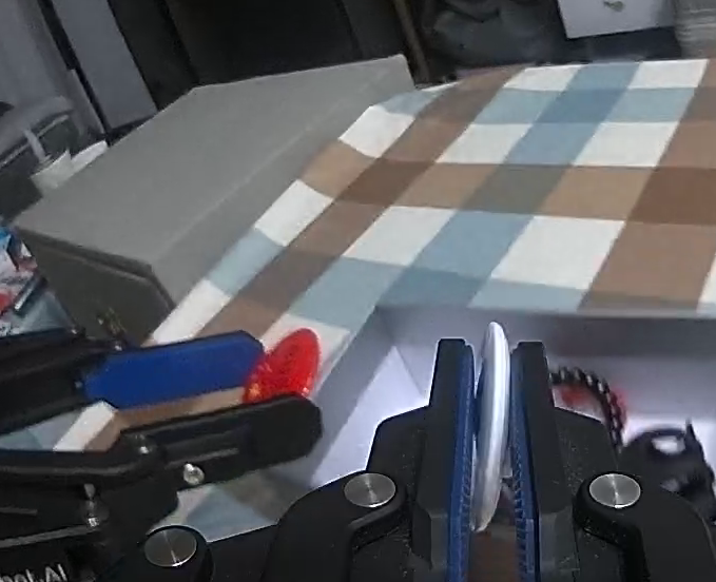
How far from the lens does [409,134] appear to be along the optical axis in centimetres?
58.9

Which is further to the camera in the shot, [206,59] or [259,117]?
[206,59]

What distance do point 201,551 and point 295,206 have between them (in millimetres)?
480

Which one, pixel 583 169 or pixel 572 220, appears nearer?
pixel 572 220

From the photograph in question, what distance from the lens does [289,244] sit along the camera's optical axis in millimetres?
515

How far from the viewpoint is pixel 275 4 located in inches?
80.24

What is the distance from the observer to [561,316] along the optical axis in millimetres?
240

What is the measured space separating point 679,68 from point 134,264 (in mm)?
492

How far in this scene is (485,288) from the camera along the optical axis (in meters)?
0.37

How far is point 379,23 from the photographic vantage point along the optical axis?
2010 millimetres

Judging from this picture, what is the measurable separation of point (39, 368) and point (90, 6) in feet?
9.94

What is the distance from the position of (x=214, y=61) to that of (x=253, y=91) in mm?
1831

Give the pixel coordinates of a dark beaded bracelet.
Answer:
(596,390)

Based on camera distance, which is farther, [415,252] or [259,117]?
[259,117]

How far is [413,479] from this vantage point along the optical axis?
0.289ft

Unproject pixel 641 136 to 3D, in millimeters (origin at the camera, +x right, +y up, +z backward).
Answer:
(207, 112, -434)

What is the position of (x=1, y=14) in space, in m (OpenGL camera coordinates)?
(-1.938, 1.311, -2.804)

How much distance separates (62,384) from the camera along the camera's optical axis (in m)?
0.19
